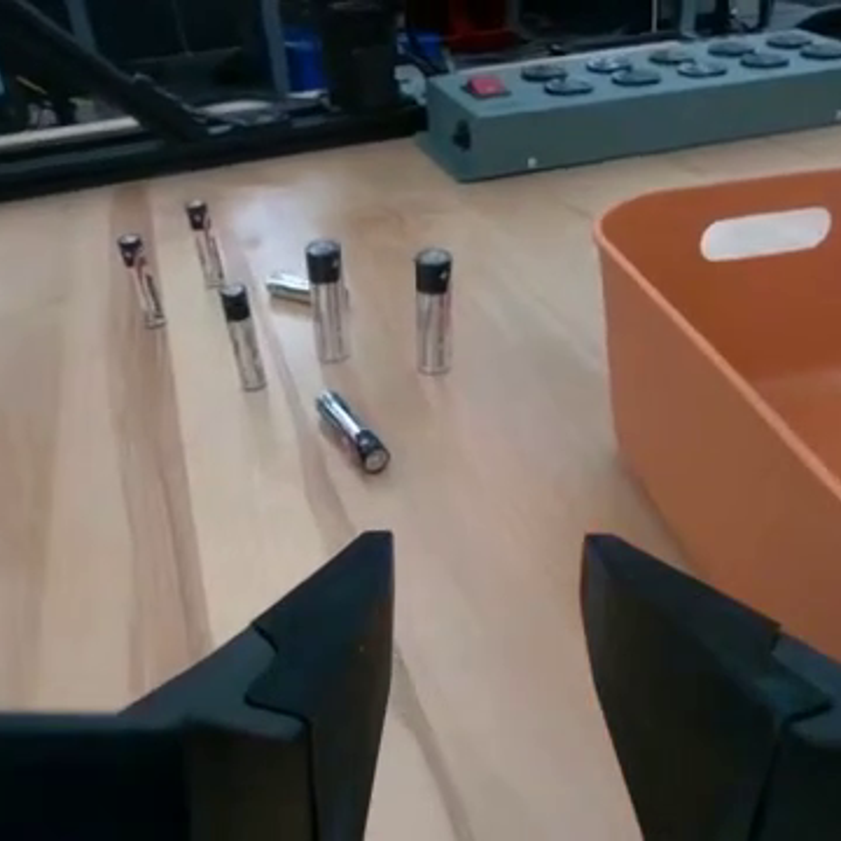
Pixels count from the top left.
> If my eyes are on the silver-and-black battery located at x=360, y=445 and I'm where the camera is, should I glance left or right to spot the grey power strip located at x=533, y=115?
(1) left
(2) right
(2) right
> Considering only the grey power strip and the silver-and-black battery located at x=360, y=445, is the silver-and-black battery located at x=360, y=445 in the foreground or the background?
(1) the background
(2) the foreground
(2) the foreground
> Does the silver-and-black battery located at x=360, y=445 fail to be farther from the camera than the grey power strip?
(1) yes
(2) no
(1) yes
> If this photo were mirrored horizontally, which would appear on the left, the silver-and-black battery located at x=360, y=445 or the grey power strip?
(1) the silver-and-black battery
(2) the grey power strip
(2) the grey power strip
